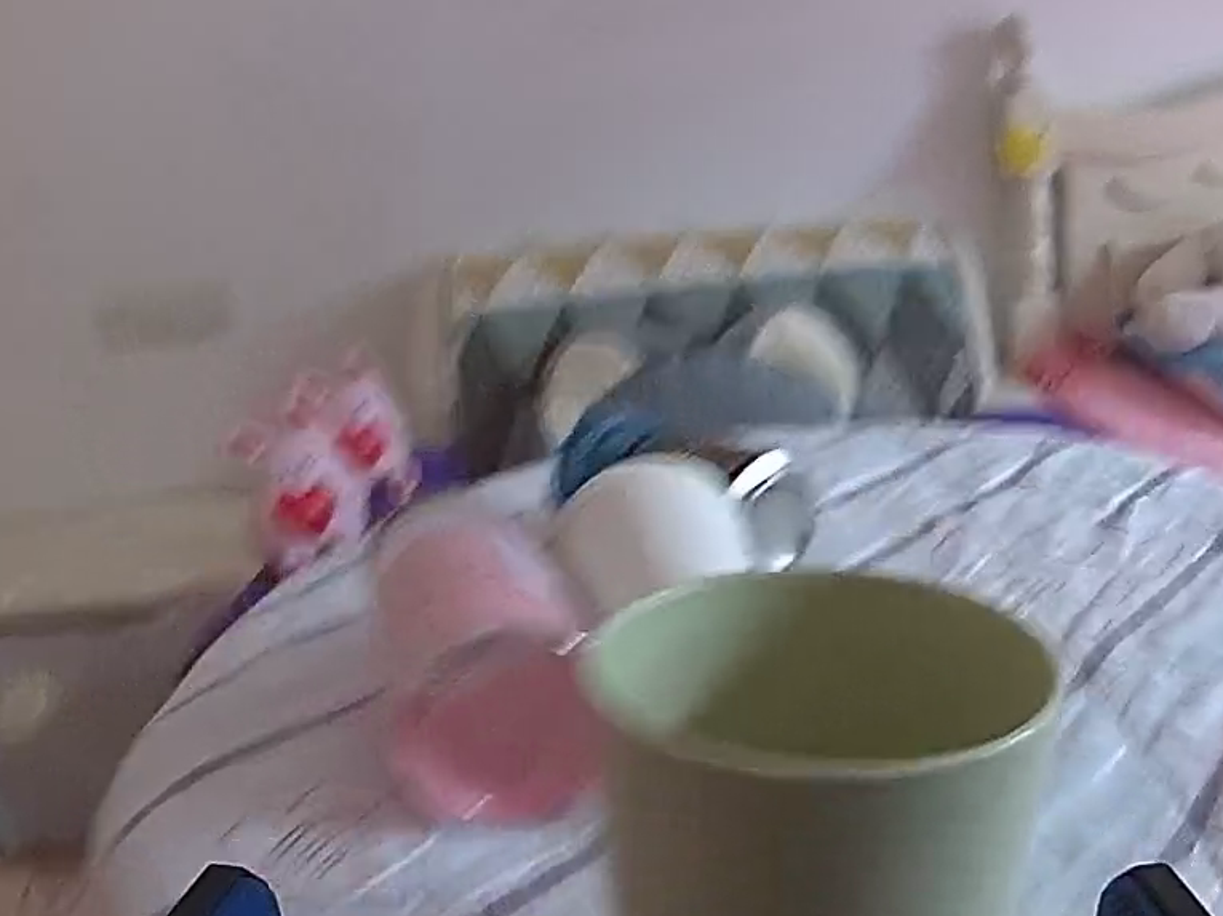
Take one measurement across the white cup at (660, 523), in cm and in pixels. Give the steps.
Actual span: about 6.9 cm
Edge pixels: (559, 558), (734, 498)
Span in the image = sqrt((734 - 559)^2 + (558 - 498)^2) = 185 px
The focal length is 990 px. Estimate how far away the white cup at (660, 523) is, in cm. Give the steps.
Distance = focal length * actual span / span in the image = 990 * 6.9 / 185 = 36.9 cm
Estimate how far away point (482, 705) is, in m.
0.272
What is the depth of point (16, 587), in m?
1.232
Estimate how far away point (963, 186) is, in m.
1.326
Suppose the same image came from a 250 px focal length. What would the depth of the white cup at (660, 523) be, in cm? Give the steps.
Distance = focal length * actual span / span in the image = 250 * 6.9 / 185 = 9.3 cm
